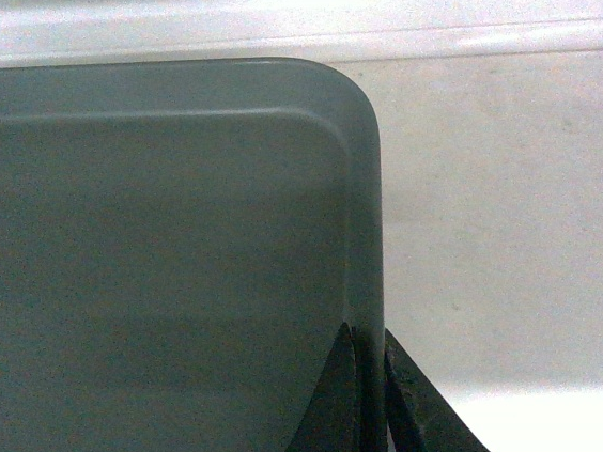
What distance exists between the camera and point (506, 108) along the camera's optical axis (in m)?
0.255

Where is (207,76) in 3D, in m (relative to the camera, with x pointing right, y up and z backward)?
(-0.031, 0.050, -0.147)

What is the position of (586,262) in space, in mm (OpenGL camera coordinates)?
(132, -17, -192)

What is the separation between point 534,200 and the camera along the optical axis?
0.215 meters

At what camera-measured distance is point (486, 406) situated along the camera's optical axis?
0.524 feet

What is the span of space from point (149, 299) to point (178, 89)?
0.076m

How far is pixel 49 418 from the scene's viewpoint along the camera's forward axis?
0.337 ft

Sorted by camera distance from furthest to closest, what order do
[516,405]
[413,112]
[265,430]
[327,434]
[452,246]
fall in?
[413,112]
[452,246]
[516,405]
[265,430]
[327,434]

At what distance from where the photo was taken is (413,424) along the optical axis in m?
0.067

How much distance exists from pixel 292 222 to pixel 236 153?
0.112 ft

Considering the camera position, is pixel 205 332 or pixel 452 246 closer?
pixel 205 332

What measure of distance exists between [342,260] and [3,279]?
0.324ft

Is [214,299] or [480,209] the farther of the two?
[480,209]

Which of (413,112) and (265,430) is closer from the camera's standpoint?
(265,430)

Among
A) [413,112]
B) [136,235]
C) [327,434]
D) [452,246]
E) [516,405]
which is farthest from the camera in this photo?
[413,112]

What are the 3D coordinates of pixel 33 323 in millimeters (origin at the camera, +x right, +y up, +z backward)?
(-72, -26, -118)

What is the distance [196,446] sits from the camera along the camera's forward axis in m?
0.096

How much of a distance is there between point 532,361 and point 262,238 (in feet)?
0.407

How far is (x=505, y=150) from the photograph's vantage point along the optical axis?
0.779 feet

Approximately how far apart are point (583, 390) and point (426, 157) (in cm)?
13.7

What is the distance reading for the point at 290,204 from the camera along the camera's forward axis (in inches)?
5.15

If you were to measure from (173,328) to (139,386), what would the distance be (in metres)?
0.016

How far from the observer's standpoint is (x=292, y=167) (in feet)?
0.455
